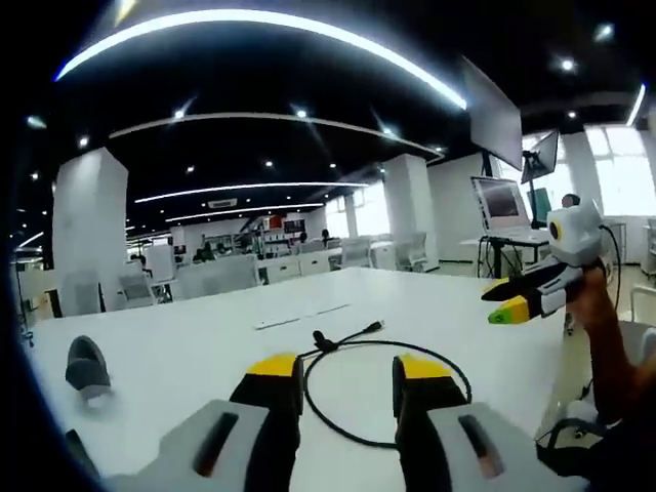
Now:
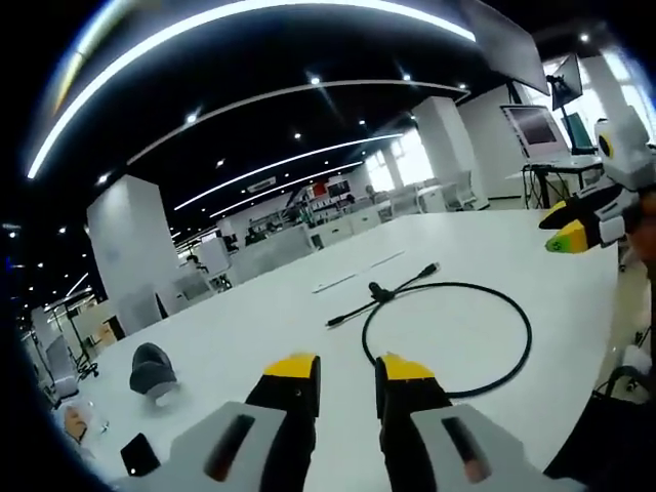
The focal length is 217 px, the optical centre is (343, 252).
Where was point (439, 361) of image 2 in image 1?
[379, 414]
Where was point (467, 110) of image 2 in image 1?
[436, 173]
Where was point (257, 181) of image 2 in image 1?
[219, 199]
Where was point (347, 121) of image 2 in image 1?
[320, 161]
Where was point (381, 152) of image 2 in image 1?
[343, 198]
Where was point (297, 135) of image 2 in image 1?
[268, 163]
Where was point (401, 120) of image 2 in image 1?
[370, 171]
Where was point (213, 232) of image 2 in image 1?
[165, 237]
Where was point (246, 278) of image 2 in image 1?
[191, 295]
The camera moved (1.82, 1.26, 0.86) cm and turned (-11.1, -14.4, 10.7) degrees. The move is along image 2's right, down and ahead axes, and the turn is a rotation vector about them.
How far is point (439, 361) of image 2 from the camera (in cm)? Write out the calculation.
Match in image 1: (379, 414)
Lens distortion: too large to triangulate
Depth ~ 20.0 cm
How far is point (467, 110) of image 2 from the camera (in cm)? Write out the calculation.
Match in image 1: (436, 173)
Lens distortion: too large to triangulate
Depth ~ 371.9 cm
